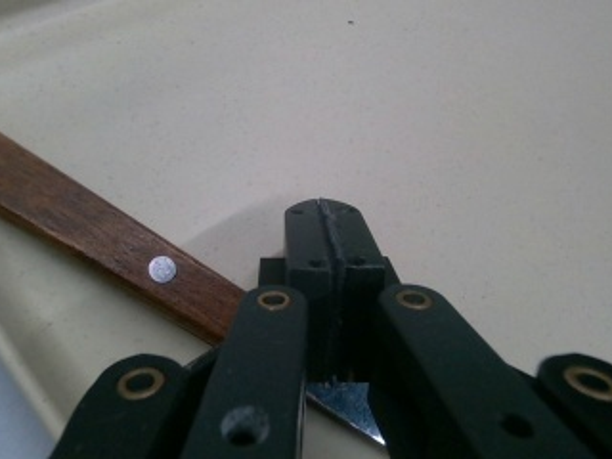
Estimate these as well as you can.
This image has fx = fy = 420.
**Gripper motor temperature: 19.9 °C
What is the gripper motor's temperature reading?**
The gripper motor's temperature reads 19.9 °C.

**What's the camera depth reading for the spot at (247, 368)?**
5.2 cm.

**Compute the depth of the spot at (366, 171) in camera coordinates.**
13.4 cm.

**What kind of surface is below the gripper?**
It is a smooth, pale off-white surface with a raised edge, like a tray.

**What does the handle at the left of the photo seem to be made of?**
It seems to be made of wood.

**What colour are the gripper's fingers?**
Black

